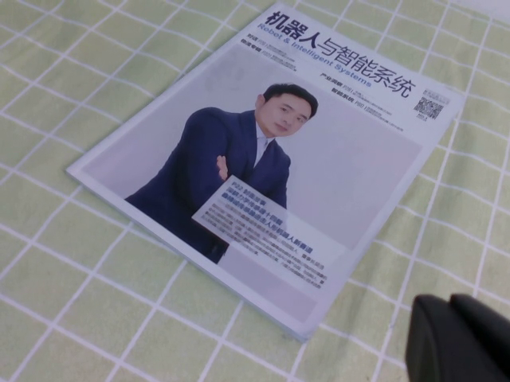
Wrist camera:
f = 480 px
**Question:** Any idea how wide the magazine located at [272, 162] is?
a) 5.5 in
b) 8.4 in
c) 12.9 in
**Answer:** b) 8.4 in

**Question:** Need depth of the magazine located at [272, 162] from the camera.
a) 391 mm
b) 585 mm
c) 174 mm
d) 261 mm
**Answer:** a) 391 mm

